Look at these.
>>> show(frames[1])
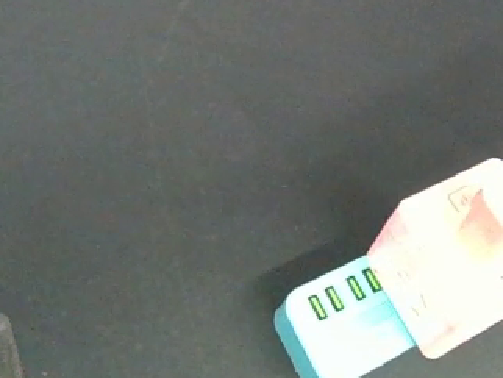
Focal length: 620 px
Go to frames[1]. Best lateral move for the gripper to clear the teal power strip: left.
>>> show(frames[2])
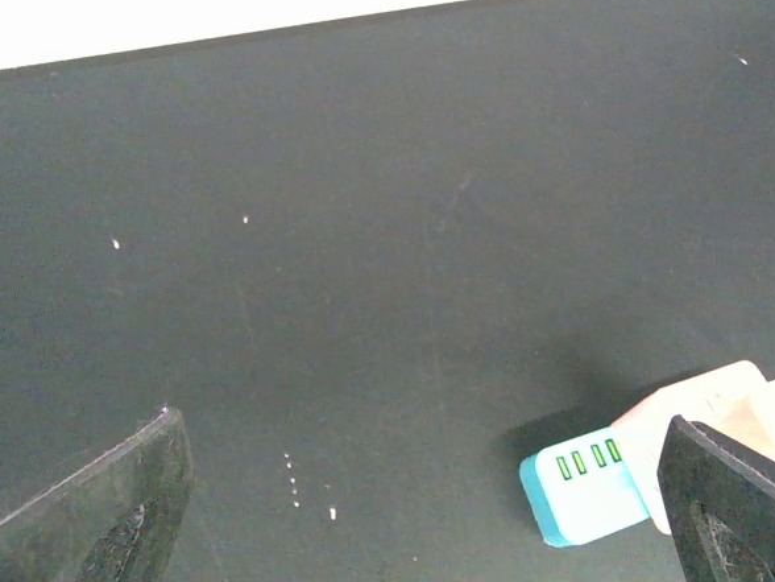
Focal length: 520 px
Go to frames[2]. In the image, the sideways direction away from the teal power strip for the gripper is left.
